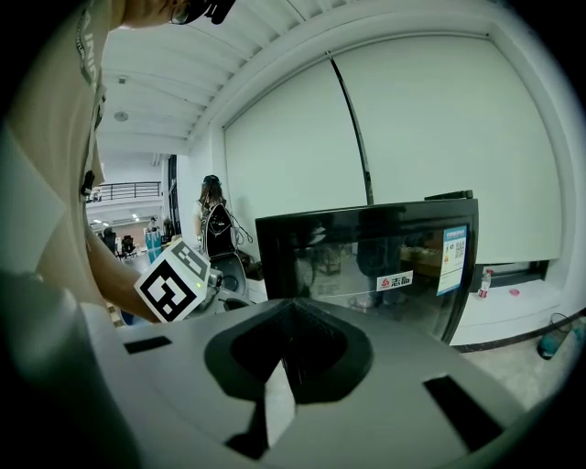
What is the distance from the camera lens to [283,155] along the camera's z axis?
4.004ft

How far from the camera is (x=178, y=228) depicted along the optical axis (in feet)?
13.577

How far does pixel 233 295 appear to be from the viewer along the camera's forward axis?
21.3 centimetres

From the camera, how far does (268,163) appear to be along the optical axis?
1.334 metres

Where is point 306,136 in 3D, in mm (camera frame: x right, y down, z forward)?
(112, -821, 1057)

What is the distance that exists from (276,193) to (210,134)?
5.010 ft

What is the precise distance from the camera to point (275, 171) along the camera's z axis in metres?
1.304

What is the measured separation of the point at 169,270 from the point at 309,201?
1104 millimetres

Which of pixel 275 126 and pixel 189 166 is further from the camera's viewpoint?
pixel 189 166

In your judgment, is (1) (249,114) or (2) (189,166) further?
(2) (189,166)

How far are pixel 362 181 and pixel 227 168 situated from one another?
176.6cm

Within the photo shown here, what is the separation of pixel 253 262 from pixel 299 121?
5.302ft

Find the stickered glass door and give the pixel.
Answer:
[366,265]

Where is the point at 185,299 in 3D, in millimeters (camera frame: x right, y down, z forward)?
(-112, 72, 114)

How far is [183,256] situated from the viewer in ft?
0.458

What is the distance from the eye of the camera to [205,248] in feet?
3.860

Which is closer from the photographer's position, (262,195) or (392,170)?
(392,170)

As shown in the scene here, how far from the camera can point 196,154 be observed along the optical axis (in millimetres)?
1969
